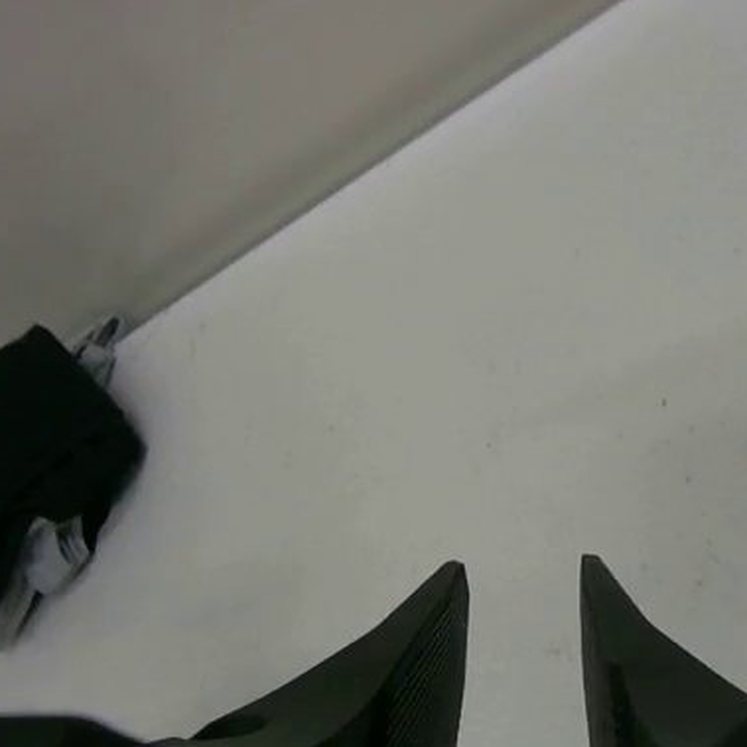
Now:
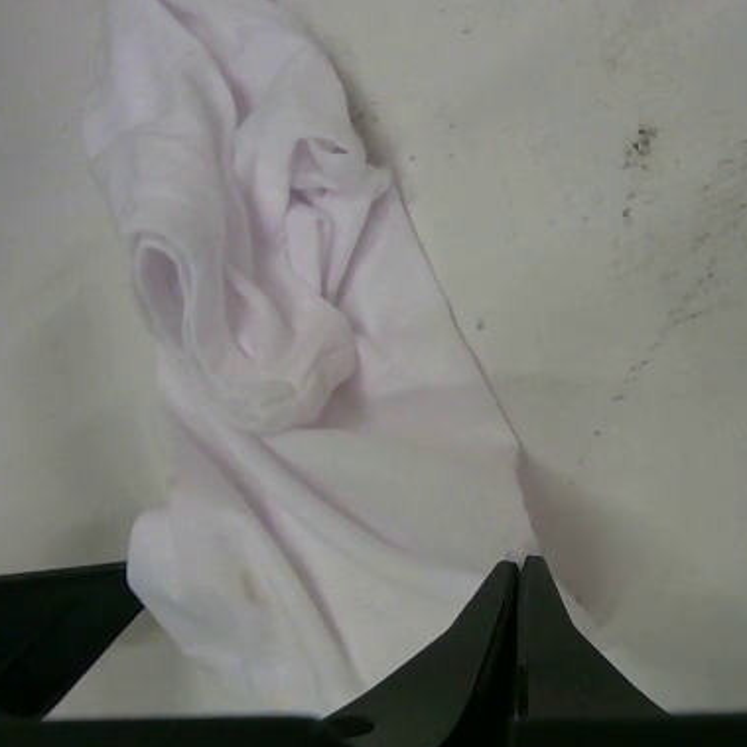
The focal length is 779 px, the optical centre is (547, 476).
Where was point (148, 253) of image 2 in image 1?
hidden
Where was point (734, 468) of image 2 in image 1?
out of view
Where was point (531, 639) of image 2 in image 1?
on the gripper
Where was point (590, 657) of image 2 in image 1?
on the gripper
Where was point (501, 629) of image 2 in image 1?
on the gripper
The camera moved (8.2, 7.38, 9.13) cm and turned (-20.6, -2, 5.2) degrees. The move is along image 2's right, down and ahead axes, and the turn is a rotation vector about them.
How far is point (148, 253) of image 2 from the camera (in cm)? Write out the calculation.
Same point in image 1: hidden, so can't triangulate
Depth by eye ~ 26.2 cm
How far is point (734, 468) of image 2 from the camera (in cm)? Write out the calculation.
Same point in image 1: out of view, so can't triangulate
Depth by eye ~ 19.2 cm
